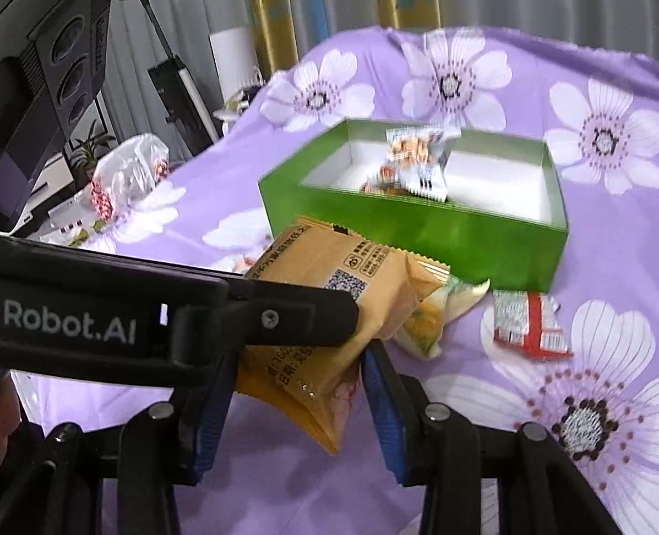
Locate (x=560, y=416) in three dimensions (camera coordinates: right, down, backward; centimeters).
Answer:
(14.9, 9.5, -16.3)

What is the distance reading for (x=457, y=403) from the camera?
189mm

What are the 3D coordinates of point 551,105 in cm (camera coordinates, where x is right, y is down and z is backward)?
(38.5, -27.1, -43.5)

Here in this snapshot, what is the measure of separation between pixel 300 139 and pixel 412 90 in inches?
9.42

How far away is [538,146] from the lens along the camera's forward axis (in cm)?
32.9

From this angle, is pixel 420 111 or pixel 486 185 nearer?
pixel 486 185

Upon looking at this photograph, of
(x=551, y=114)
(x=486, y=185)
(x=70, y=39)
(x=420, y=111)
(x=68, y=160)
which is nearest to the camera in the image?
(x=70, y=39)

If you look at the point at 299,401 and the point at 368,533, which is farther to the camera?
the point at 368,533

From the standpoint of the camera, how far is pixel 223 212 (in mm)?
405

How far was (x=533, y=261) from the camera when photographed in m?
0.22

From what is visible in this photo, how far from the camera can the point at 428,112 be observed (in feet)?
1.88

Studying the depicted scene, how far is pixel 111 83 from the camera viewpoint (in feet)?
5.48

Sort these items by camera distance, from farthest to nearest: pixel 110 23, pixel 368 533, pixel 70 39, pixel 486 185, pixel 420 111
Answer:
pixel 110 23, pixel 420 111, pixel 486 185, pixel 368 533, pixel 70 39

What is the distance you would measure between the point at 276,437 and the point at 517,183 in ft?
1.27

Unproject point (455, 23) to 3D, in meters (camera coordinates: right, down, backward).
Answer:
(0.408, -0.745, -0.790)

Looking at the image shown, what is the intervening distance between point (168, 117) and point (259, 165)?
1083mm

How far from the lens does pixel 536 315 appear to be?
210 mm

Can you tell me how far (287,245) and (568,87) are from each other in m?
0.58

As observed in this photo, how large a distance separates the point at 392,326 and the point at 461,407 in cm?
10.6

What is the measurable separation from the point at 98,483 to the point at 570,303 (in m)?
0.32

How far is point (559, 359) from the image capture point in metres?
0.20

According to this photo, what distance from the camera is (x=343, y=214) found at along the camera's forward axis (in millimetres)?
283

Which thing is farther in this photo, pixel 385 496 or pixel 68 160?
pixel 68 160
